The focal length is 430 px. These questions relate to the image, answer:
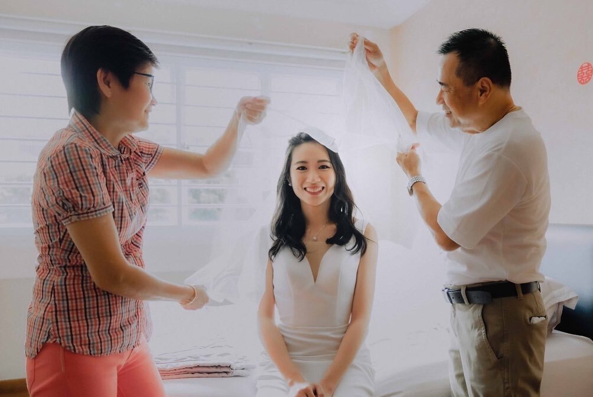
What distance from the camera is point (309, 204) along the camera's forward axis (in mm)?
1945

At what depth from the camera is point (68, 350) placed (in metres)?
1.03

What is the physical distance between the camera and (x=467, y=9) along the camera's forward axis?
110 inches

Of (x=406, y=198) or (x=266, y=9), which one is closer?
(x=406, y=198)

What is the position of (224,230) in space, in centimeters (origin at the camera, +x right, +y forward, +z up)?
(-34, 203, -15)

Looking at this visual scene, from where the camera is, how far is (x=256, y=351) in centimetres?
212

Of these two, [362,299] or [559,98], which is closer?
[362,299]

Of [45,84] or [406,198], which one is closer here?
[406,198]

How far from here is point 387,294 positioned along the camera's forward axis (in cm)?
248

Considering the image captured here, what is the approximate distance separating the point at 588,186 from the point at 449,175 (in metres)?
0.99

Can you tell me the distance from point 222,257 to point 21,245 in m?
1.79

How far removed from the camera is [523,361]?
132cm

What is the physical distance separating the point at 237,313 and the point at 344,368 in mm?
1165

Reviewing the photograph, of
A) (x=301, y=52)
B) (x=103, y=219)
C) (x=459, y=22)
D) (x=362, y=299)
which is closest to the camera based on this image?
(x=103, y=219)

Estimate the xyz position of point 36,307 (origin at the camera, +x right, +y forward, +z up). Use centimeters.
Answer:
(-65, 107, -27)

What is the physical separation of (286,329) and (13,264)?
7.15ft

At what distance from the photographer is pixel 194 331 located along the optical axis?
238 centimetres

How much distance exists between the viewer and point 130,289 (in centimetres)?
108

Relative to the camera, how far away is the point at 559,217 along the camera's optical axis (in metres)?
2.17

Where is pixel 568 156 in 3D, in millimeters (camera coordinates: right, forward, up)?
(1326, 2104, 206)

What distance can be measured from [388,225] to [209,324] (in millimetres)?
1198

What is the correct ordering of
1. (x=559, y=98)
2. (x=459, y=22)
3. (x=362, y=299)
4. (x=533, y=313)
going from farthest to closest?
(x=459, y=22), (x=559, y=98), (x=362, y=299), (x=533, y=313)

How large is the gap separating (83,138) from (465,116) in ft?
3.83
